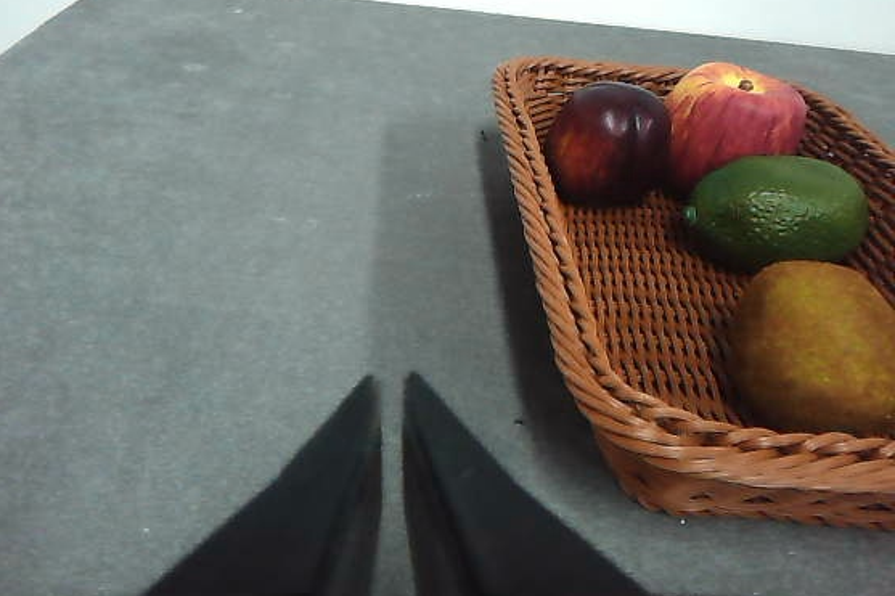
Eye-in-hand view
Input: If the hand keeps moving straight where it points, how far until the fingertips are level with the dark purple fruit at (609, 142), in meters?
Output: 0.248
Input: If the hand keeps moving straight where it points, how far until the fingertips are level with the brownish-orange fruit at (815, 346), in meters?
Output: 0.107
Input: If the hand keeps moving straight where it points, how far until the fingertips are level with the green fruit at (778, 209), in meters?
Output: 0.200
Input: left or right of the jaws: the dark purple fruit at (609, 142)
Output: right
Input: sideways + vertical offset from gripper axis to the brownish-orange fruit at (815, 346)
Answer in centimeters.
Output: right 13.8; down 5.2
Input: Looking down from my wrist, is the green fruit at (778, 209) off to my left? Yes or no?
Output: no
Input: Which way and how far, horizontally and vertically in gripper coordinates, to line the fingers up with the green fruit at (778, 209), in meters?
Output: right 0.169; down 0.037
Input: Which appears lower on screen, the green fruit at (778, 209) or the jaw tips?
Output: the jaw tips
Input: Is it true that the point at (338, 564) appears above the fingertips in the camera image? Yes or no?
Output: no
